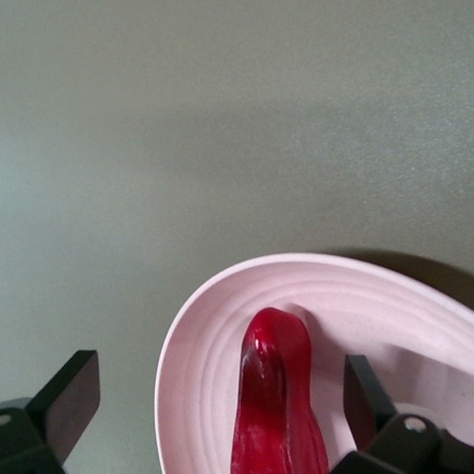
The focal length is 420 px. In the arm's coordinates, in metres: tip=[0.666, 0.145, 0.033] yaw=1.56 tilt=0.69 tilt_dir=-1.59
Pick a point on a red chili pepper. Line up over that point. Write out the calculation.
Red chili pepper: at (277, 436)
Spot straight below the gripper: (276, 349)
Error right in the picture ~ 0.029 m
Error up in the picture ~ -0.012 m
Picture right, in the arm's axes = (cos(yaw), sin(yaw)) = (cos(1.56), sin(1.56)) = (0.011, 1.000)
Picture up, in the arm's axes = (-sin(yaw), cos(yaw)) = (-1.000, 0.011)
Move = error right * picture right + error up * picture up = 0.029 * (0.011, 1.000) + (-0.012) * (-1.000, 0.011) = (0.012, 0.029) m
New position = tip + move = (0.666, 0.145) + (0.012, 0.029) = (0.678, 0.174) m
Distance to move = sqrt(0.012**2 + 0.029**2) = 0.031 m
Lined up before moving (within 0.02 m)? 0.031 >= 0.02, so no
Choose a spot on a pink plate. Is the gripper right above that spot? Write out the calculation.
Pink plate: at (440, 358)
Spot straight below the gripper: (276, 349)
Error right in the picture ~ 0.074 m
Error up in the picture ~ 0.019 m, after correcting for the viewing angle (in raw pixels, the point is below the landing spot)
Picture right, in the arm's axes = (cos(yaw), sin(yaw)) = (cos(1.56), sin(1.56)) = (0.011, 1.000)
Picture up, in the arm's axes = (-sin(yaw), cos(yaw)) = (-1.000, 0.011)
Move = error right * picture right + error up * picture up = 0.074 * (0.011, 1.000) + 0.019 * (-1.000, 0.011) = (-0.018, 0.074) m
New position = tip + move = (0.666, 0.145) + (-0.018, 0.074) = (0.648, 0.219) m
Distance to move = sqrt((-0.018)**2 + 0.074**2) = 0.076 m
Lined up (within 0.02 m)? 0.076 >= 0.02, so no
